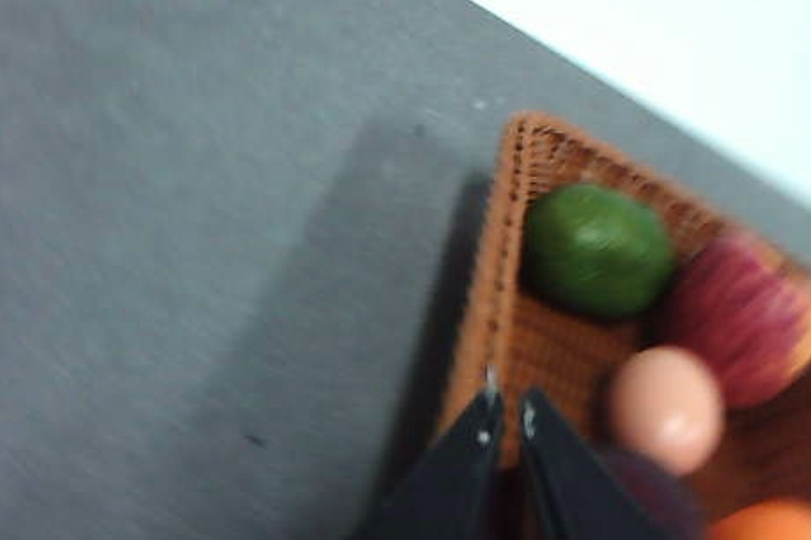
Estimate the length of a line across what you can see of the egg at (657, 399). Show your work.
True span ~ 4.5 cm
Endpoints: (615, 376), (720, 434)
Apparent span = sqrt((720 - 615)**2 + (434 - 376)**2) = 120 px
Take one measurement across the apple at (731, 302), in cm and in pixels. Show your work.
True span ~ 6.8 cm
Endpoints: (690, 260), (799, 372)
Apparent span = sqrt((799 - 690)**2 + (372 - 260)**2) = 156 px
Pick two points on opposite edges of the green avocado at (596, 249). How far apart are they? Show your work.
True span ~ 5.6 cm
Endpoints: (576, 310), (616, 192)
Apparent span = sqrt((616 - 576)**2 + (310 - 192)**2) = 125 px
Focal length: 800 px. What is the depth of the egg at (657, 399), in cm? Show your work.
Distance from the camera = focal length * true span / apparent span = 800 * 4.5 / 120 = 30.0 cm
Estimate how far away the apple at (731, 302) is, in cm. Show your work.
Distance from the camera = focal length * true span / apparent span = 800 * 6.8 / 156 = 34.9 cm
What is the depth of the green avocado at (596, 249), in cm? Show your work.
Distance from the camera = focal length * true span / apparent span = 800 * 5.6 / 125 = 35.8 cm
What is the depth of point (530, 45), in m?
0.714
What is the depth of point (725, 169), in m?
0.732
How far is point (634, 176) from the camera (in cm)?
42.0
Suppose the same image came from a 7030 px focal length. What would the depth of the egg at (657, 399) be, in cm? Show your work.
Distance from the camera = focal length * true span / apparent span = 7030 * 4.5 / 120 = 263.6 cm
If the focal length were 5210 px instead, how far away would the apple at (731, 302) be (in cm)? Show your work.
Distance from the camera = focal length * true span / apparent span = 5210 * 6.8 / 156 = 227.1 cm
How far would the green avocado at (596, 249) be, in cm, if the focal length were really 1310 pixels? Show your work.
Distance from the camera = focal length * true span / apparent span = 1310 * 5.6 / 125 = 58.7 cm
